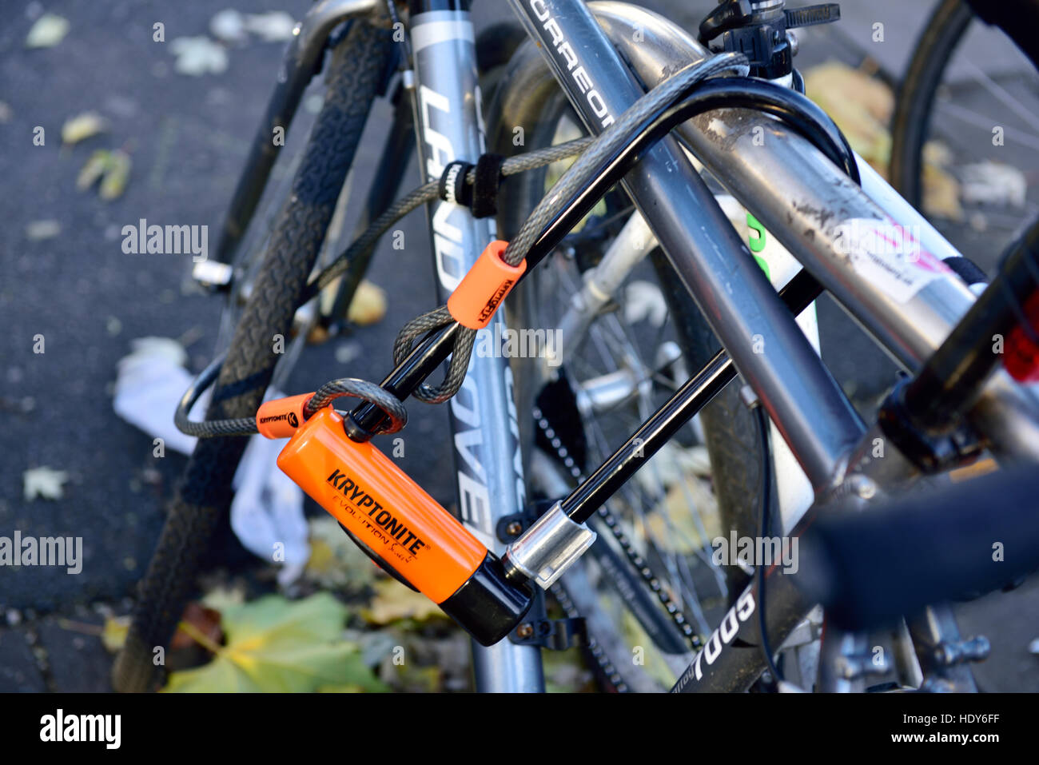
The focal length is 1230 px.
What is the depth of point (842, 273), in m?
0.605
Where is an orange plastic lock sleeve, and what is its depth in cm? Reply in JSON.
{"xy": [381, 506], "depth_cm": 67.7}
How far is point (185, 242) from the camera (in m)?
1.552
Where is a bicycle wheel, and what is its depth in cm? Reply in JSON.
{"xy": [252, 348], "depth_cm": 91.2}
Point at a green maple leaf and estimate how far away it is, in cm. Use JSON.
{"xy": [281, 651], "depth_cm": 113.1}
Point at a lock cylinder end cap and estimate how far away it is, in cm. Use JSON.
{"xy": [488, 603], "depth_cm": 69.1}
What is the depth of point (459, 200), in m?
0.796
